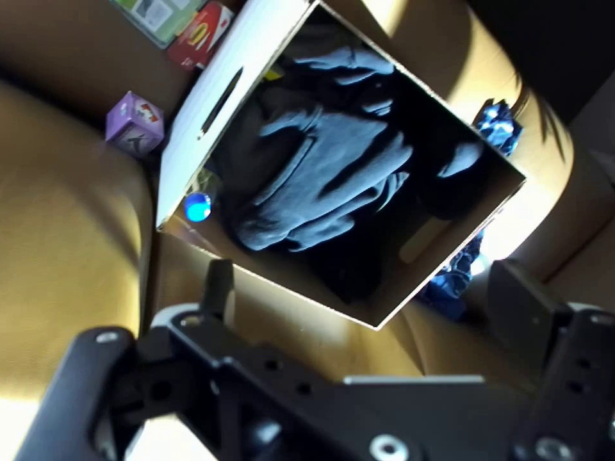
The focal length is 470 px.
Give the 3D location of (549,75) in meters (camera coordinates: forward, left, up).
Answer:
(1.184, -0.584, 0.377)

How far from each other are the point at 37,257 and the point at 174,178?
0.655 ft

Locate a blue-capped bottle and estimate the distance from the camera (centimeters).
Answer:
(196, 207), 58.9 centimeters

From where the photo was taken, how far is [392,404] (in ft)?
0.298

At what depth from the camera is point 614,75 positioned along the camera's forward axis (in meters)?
1.286

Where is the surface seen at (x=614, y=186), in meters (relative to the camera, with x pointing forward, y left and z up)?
(1.229, -0.762, 0.109)

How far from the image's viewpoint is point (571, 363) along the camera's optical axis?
9.7cm

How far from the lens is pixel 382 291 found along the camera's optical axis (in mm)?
776

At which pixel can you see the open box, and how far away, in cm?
(202,121), 59.3 cm

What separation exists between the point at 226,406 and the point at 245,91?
46.0 cm

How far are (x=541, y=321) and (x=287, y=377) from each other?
82mm

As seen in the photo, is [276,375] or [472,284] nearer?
[276,375]

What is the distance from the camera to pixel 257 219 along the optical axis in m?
0.634

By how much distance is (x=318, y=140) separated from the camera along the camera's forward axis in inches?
23.23

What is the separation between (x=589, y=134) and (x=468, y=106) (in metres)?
0.564

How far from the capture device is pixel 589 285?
124.1 centimetres

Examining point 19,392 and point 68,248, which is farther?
point 68,248

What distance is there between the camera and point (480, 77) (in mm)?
915

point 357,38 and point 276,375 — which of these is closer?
point 276,375

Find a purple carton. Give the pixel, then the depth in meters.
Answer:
[134, 125], 0.671 meters
